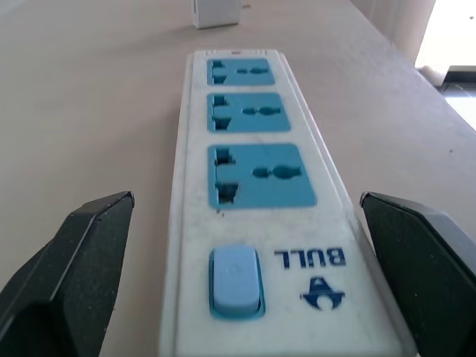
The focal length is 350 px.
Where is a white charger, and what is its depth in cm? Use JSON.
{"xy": [216, 3], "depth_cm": 30.3}
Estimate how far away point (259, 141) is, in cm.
12.8
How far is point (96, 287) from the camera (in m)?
0.076
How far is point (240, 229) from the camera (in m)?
0.095
